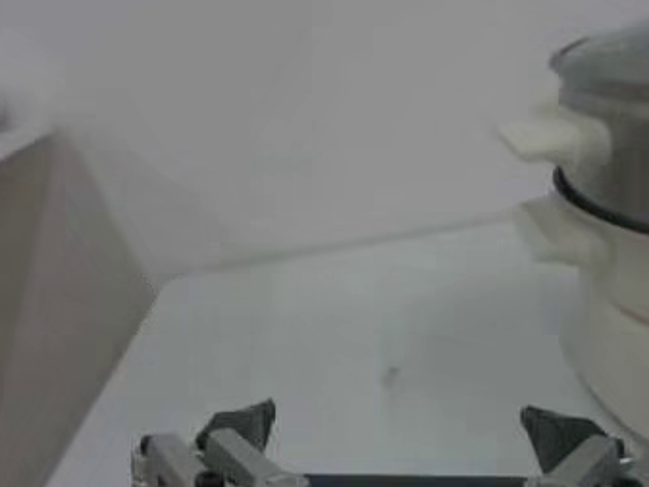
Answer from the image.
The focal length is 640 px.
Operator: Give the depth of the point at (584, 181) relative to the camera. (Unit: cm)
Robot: 33.4 centimetres
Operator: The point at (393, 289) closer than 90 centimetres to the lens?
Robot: yes
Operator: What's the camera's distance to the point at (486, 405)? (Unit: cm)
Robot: 43.3 centimetres
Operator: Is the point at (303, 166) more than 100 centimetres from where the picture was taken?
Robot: no
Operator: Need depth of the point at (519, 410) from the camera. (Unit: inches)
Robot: 16.5 inches
